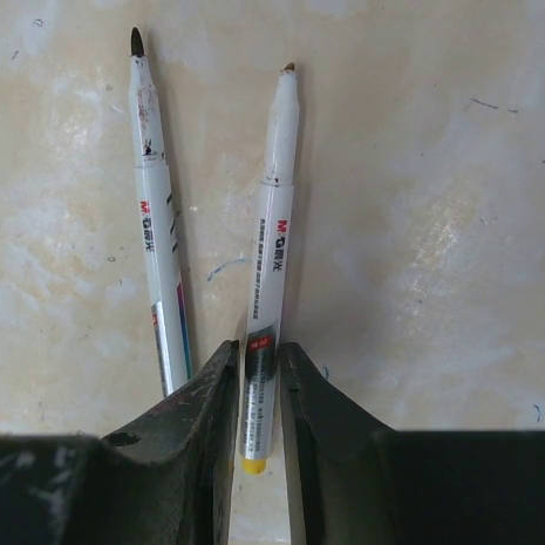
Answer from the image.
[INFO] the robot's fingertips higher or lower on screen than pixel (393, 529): Higher
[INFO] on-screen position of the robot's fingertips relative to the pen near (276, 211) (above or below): Below
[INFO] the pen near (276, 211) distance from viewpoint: 13.1 centimeters
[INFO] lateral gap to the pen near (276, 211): Right 0.5 centimeters
